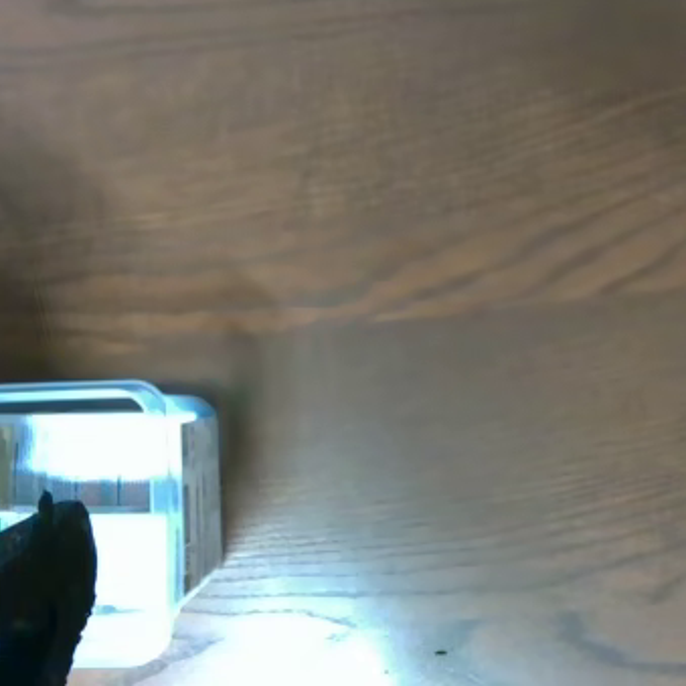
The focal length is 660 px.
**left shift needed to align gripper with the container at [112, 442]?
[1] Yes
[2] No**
[1]

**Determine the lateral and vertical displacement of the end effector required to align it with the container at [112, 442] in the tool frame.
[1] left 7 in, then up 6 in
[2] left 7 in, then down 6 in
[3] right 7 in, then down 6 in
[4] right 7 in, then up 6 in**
[2]

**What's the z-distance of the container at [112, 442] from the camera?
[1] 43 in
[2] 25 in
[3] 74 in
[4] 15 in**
[4]

